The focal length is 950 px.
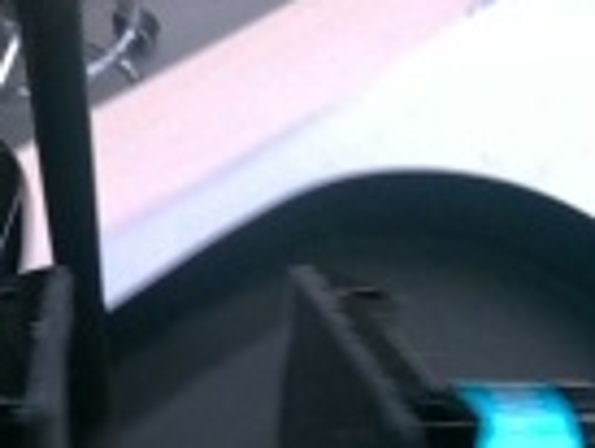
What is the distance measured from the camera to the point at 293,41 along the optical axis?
0.436 m

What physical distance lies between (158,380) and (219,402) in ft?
0.064

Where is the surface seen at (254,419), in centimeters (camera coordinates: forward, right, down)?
(27.6, -1.3, 5.7)

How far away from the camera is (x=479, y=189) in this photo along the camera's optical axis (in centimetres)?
31.6

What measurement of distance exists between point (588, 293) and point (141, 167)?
6.51 inches

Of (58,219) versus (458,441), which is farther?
(58,219)

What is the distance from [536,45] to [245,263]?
182 millimetres

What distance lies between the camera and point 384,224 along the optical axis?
1.058ft

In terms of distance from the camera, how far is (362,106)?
0.382 meters

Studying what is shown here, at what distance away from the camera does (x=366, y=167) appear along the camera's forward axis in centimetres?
36.0

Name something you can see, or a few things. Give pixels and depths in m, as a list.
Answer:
- thin upright black rod (62,123): 0.186 m

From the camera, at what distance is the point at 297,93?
0.410m

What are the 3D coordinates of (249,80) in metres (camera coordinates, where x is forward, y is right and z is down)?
(0.414, -0.022, -0.060)

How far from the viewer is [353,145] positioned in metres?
0.366

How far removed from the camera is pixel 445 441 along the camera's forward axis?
8.2 cm

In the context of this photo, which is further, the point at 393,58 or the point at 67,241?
the point at 393,58

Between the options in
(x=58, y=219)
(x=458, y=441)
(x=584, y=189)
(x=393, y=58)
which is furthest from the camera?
(x=393, y=58)

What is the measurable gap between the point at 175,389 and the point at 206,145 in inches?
5.09
